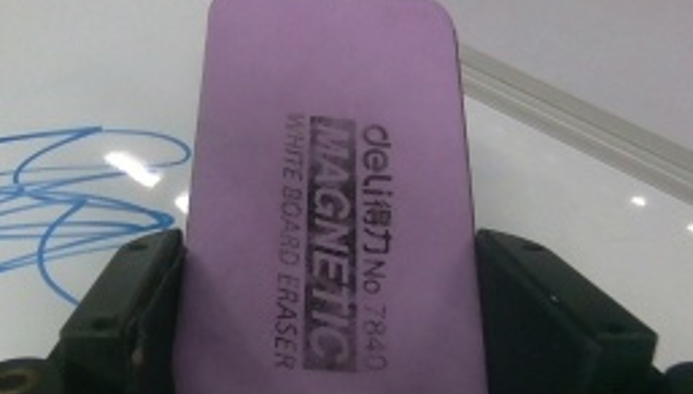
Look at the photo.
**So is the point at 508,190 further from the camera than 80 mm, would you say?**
yes

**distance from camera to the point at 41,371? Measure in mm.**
61 mm

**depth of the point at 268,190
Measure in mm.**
92 mm

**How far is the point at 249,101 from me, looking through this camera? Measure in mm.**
98 mm

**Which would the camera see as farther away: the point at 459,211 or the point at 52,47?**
the point at 52,47

